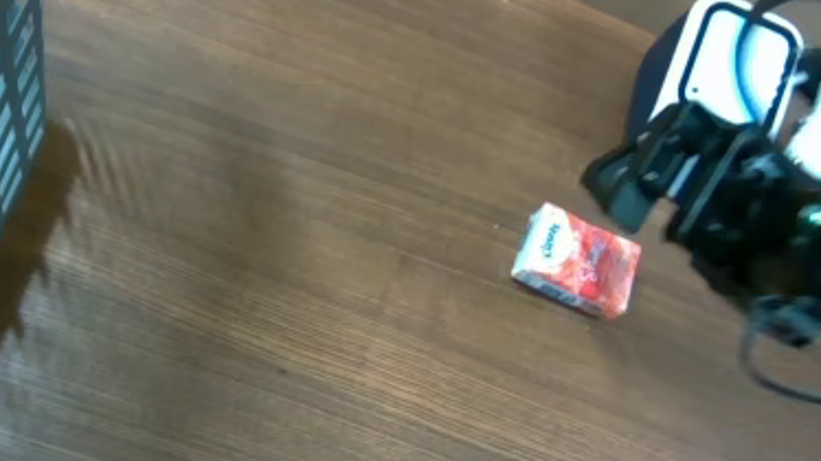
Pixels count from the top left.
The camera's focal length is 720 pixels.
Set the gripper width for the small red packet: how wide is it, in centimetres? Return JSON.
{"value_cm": 7.6}
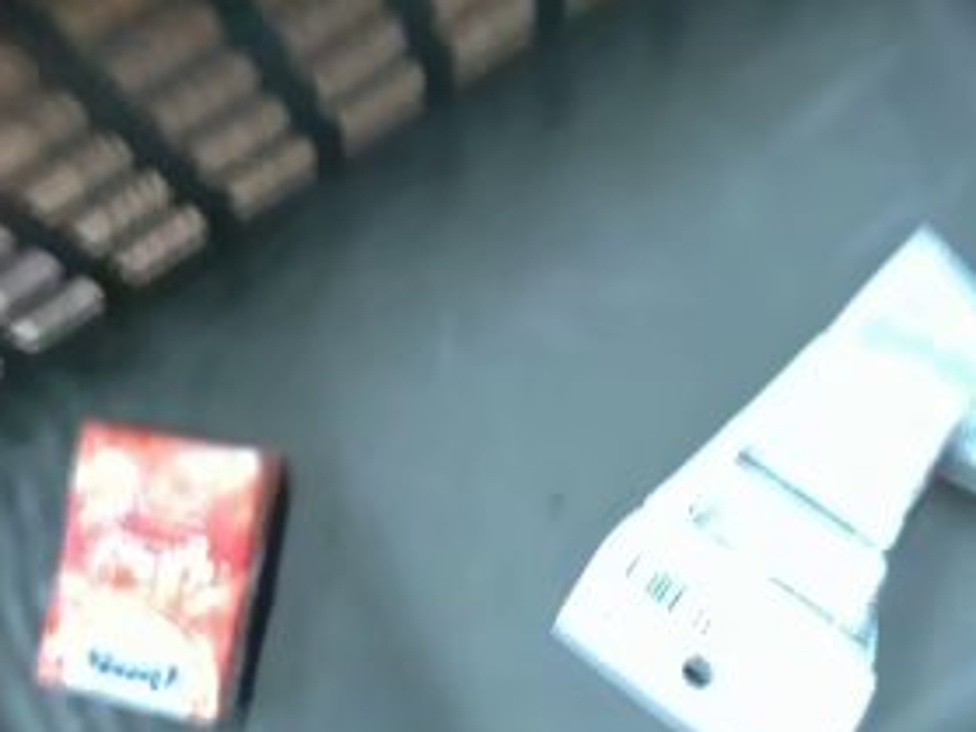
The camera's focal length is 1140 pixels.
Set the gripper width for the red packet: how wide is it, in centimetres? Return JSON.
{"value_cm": 5.7}
